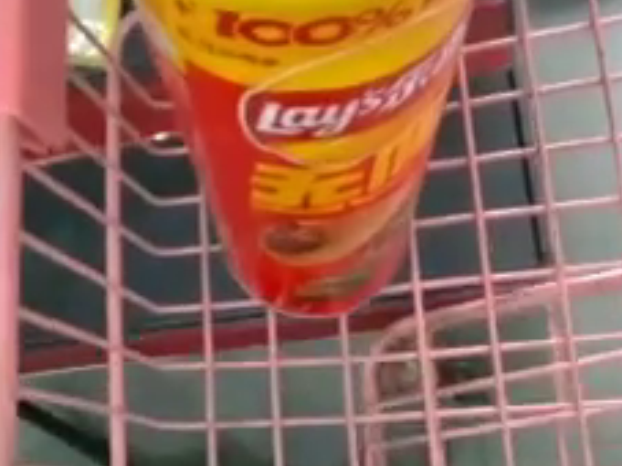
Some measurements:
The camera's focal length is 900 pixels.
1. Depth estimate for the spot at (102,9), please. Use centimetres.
48.1
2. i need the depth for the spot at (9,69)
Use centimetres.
24.2
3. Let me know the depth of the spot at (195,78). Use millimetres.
166
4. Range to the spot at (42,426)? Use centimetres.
96.0
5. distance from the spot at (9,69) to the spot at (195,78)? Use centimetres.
9.9
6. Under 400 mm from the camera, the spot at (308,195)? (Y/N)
Y
